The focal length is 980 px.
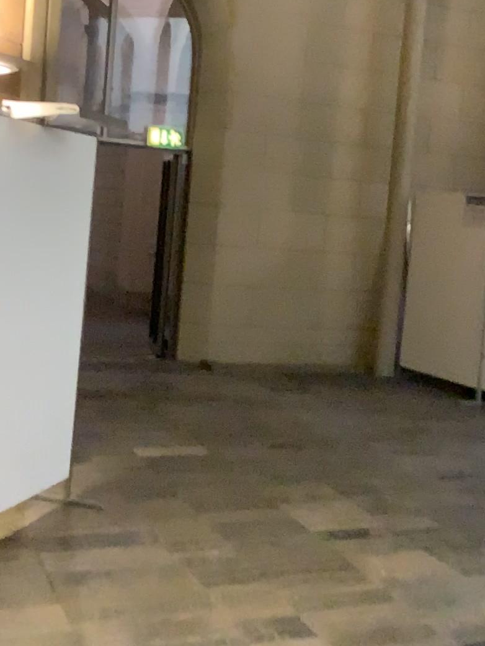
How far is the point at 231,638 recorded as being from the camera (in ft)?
12.6

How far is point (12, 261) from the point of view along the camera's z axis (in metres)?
4.41

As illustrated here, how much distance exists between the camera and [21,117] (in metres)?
4.26

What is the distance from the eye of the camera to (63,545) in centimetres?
470

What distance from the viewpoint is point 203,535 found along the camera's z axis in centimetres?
496
